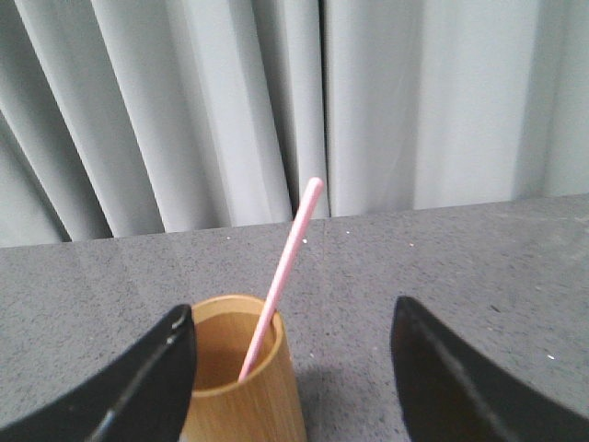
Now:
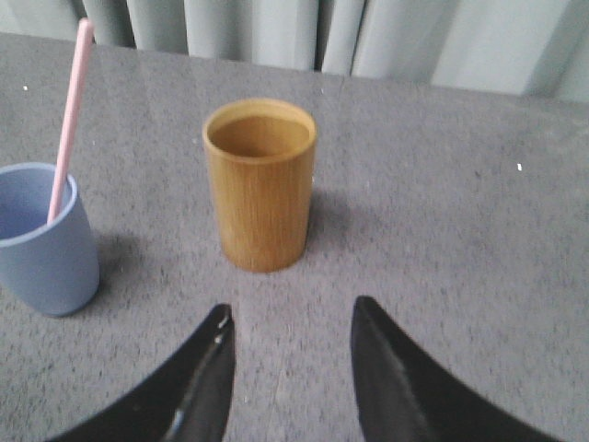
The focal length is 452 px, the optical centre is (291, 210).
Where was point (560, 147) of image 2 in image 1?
[574, 253]
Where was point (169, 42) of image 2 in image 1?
[145, 223]
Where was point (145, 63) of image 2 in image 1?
[121, 252]
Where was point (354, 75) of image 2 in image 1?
[334, 216]
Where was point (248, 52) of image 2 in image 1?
[226, 217]
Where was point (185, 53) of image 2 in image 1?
[161, 231]
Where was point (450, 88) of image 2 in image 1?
[436, 209]
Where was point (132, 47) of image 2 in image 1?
[108, 236]
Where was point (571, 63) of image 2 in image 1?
[552, 158]
